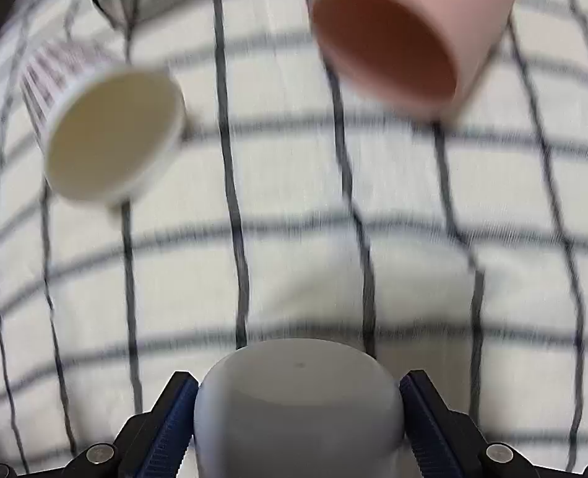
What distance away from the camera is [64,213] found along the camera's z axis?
0.648 feet

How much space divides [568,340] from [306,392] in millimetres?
140

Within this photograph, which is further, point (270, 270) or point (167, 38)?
point (167, 38)

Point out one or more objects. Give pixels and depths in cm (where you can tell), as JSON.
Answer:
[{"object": "checked cloth", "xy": [355, 275], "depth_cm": 16.5}, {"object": "plain white cup", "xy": [296, 448], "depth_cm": 7.7}, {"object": "pink cup", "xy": [418, 17]}]

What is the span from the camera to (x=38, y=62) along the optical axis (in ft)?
0.508

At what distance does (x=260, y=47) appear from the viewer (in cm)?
19.5

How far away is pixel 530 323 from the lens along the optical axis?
0.148 m

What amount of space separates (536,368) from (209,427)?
0.484 feet

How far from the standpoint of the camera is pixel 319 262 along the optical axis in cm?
16.9

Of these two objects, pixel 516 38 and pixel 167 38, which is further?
pixel 167 38

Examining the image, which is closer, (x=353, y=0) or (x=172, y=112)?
(x=353, y=0)

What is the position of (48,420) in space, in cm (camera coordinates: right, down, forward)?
(-15.2, 10.6, 17.9)

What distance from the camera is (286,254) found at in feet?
0.565

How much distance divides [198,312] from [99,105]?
0.106 metres

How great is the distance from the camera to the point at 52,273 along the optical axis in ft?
0.632

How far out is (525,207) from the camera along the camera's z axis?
15.8cm

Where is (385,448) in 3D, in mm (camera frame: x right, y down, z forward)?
(23, 52, 83)

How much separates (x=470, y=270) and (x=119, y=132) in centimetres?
17.4
